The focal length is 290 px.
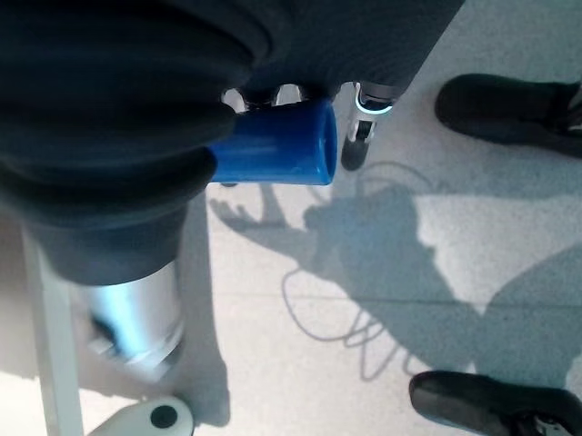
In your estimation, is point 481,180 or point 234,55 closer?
point 234,55

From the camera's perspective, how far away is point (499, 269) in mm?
366

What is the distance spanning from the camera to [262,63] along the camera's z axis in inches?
2.35

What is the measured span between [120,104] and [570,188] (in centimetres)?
47.4

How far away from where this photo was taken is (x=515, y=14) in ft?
1.079

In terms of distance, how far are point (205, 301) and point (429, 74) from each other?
0.462m

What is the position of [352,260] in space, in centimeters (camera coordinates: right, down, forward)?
(11.0, 4.1, 41.8)

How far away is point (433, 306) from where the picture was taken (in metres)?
0.396

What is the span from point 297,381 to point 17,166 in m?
0.483

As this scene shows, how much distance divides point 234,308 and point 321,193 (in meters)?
0.232

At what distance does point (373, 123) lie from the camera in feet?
0.494

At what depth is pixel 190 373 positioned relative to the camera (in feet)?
1.651

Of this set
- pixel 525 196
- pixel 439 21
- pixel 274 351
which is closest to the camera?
pixel 439 21

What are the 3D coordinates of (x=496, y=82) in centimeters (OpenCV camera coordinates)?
(25.3, -17.3, 33.0)

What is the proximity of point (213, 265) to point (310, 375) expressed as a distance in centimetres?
23.3

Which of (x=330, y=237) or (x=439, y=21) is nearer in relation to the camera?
(x=439, y=21)

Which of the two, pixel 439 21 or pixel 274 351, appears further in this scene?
pixel 274 351

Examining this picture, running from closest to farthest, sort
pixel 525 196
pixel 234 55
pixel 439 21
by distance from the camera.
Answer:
pixel 234 55
pixel 439 21
pixel 525 196

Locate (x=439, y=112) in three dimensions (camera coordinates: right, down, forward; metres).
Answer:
(0.205, -0.151, 0.363)

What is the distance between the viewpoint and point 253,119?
4.23 inches

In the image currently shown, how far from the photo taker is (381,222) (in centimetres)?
40.1

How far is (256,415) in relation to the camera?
47.7 centimetres

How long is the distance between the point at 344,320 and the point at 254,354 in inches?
6.27
